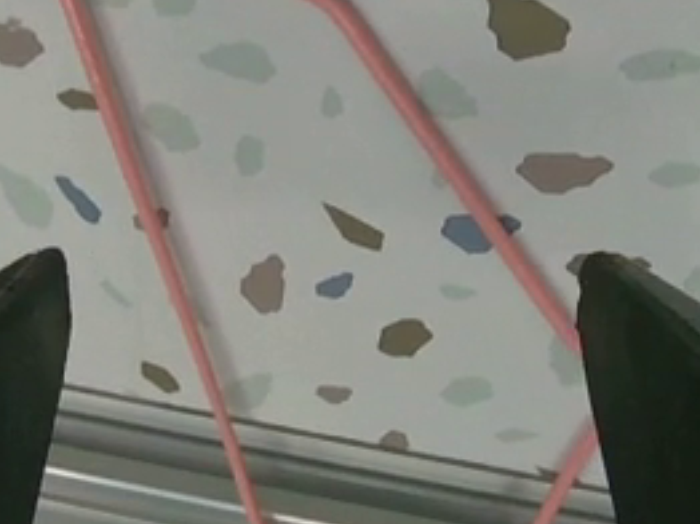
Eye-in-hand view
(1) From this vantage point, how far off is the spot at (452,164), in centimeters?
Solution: 24.5 centimeters
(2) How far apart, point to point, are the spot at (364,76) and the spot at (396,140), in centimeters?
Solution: 1.8 centimeters
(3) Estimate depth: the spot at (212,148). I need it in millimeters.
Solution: 254 millimeters
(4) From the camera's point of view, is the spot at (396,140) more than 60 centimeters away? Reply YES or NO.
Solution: NO
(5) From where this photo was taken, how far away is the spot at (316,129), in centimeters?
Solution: 24.6 centimeters
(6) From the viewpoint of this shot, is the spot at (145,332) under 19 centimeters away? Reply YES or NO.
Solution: NO
